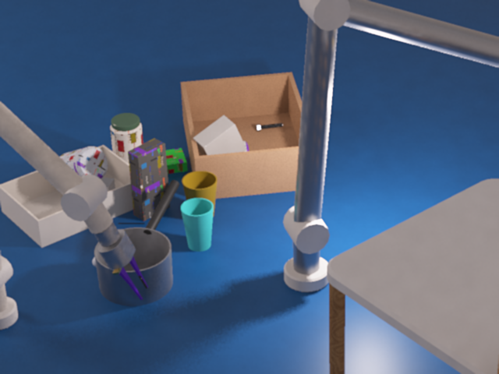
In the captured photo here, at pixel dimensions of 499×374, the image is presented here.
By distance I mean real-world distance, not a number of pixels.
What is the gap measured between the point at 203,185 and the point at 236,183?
0.09m

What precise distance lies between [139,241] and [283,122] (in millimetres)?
713

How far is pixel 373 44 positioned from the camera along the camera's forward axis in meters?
3.94

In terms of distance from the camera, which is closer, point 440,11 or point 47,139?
point 47,139

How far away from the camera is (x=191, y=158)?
132.00 inches

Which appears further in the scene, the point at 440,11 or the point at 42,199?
the point at 440,11

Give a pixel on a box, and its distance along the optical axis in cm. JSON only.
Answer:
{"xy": [147, 177], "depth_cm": 313.7}

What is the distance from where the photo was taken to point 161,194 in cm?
319.2

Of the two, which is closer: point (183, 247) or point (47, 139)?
point (183, 247)

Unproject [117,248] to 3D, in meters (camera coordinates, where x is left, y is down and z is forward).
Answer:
(0.256, 0.119, 2.564)

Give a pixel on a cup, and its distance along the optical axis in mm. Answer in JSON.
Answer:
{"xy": [198, 223], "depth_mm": 3018}

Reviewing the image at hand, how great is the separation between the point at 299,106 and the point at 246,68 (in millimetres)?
489

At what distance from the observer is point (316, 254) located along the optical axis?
114.32 inches

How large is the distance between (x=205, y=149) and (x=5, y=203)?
50.3cm

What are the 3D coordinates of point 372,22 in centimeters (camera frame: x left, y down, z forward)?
(-24.3, -32.6, 261.7)

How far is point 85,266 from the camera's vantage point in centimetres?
303.8

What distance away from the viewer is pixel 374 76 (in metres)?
3.77

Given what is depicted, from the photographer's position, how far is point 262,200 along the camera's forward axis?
3245 mm

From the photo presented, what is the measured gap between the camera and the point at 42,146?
253.3 cm
